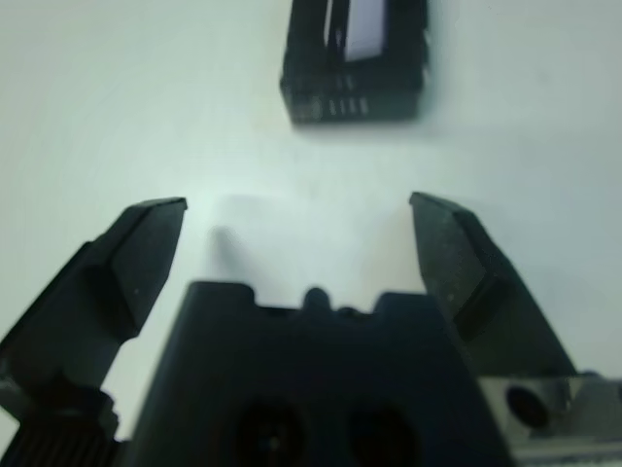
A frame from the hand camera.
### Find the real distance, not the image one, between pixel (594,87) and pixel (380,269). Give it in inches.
4.8 in

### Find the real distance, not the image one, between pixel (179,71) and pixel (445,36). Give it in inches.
5.1 in

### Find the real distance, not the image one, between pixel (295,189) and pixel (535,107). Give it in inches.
4.2 in

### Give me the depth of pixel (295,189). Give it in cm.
13.1 cm

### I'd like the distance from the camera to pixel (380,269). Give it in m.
0.120 m

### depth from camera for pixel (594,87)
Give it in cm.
11.8 cm

